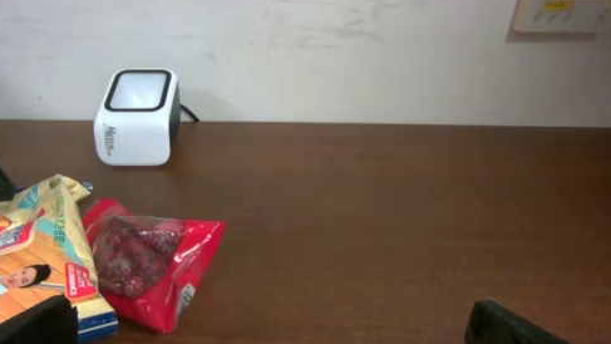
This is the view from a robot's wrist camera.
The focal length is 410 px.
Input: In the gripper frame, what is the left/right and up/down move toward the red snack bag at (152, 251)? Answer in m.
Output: left by 0.088 and down by 0.109
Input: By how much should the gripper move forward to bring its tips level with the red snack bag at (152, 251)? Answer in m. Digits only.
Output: 0.176
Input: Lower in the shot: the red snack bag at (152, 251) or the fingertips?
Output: the fingertips
